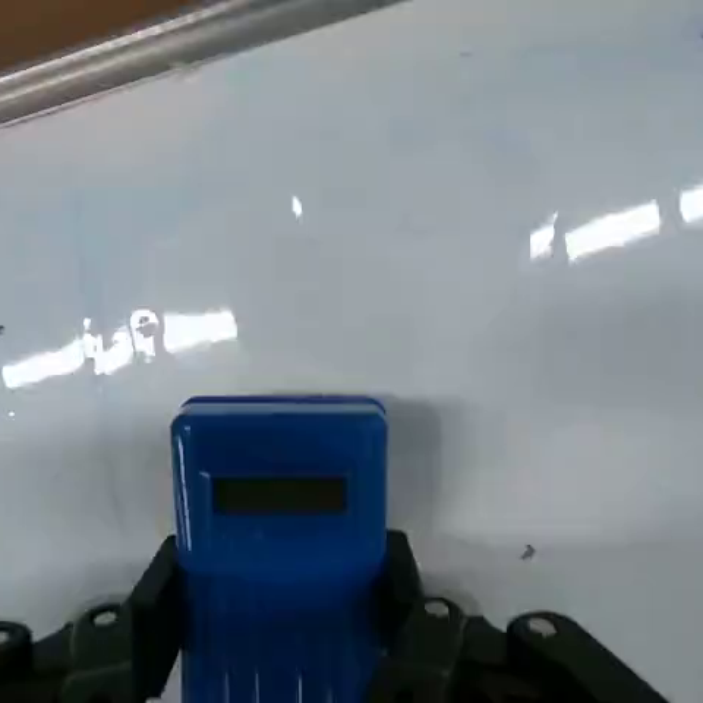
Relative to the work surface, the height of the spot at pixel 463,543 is 0mm.
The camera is 159mm above the work surface.
